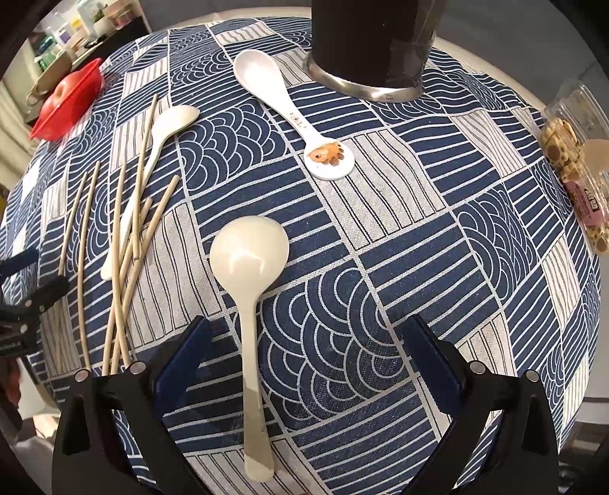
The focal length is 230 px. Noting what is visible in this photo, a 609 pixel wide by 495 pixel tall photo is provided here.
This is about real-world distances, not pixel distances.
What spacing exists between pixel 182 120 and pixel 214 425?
0.681ft

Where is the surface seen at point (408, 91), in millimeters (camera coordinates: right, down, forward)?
(90, -139, 151)

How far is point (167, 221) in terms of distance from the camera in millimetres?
131

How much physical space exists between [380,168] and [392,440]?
165mm

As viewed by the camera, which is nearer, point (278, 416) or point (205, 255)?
point (278, 416)

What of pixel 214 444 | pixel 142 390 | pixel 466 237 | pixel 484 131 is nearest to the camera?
pixel 142 390

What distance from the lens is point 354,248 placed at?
0.123m

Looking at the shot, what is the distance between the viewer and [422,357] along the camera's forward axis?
8.5 centimetres

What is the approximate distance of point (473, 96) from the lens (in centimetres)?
16.5

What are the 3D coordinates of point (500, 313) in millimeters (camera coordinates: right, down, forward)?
(128, 39, 109)

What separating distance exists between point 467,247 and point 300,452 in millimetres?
156

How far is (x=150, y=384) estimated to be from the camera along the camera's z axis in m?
0.057

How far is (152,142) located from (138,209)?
0.073 m

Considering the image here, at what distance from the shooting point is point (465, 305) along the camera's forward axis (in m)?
0.112

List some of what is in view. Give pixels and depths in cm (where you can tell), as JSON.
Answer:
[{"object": "black utensil holder", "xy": [375, 41]}, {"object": "cream spoon", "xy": [247, 266], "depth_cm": 11.0}]

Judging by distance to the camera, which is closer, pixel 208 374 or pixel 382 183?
pixel 208 374

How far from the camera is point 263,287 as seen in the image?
0.359 ft

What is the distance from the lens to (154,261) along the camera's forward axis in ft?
0.407
